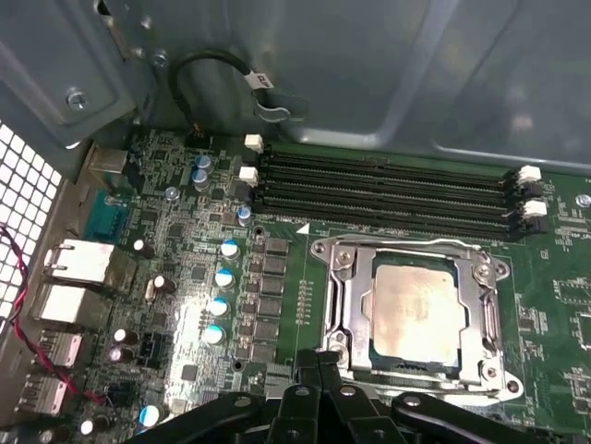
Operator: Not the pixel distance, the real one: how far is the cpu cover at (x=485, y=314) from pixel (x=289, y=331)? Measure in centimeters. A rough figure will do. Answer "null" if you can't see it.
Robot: 9 cm
